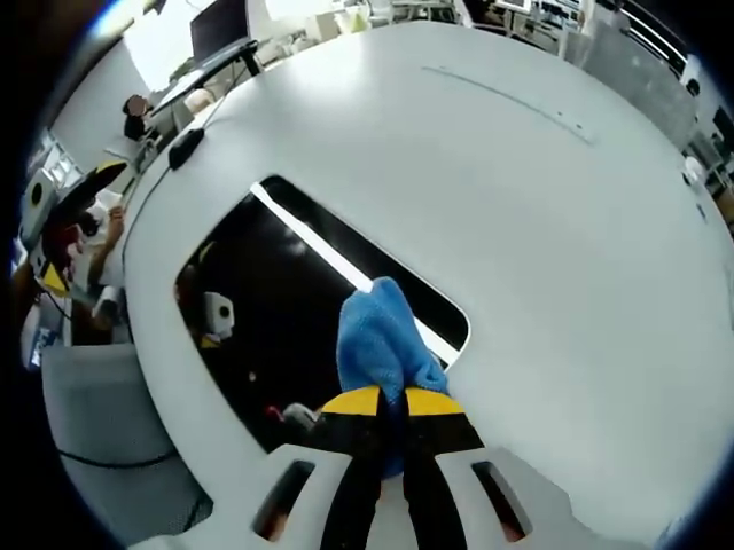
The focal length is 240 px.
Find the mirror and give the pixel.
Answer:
(286,309)

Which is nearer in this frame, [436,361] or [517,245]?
[436,361]

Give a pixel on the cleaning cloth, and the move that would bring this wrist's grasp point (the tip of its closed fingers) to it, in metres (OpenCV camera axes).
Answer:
(381,344), offset (-0.011, -0.023, -0.010)

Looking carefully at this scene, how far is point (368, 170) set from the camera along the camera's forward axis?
195 millimetres

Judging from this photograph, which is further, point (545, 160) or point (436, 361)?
point (545, 160)

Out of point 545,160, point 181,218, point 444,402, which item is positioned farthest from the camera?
point 181,218

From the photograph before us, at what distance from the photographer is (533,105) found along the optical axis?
0.22 meters

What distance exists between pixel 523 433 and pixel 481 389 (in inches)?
1.82

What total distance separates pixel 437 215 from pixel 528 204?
0.08m

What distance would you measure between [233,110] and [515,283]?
1.762ft

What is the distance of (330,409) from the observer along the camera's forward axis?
81 mm

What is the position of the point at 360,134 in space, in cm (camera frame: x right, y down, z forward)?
(-2.1, -15.0, 21.6)

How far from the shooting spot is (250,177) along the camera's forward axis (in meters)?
0.22

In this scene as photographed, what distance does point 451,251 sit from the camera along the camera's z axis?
159 mm

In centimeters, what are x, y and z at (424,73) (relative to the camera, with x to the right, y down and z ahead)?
(6.8, -31.8, 26.7)

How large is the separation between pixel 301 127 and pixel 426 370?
0.29 meters

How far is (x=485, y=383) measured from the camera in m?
0.13

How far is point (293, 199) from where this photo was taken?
0.19 metres

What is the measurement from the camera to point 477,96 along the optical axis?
0.23 m

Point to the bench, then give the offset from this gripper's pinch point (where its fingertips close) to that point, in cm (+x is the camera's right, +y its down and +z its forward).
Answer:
(539, 228), offset (11.3, -9.6, 2.9)
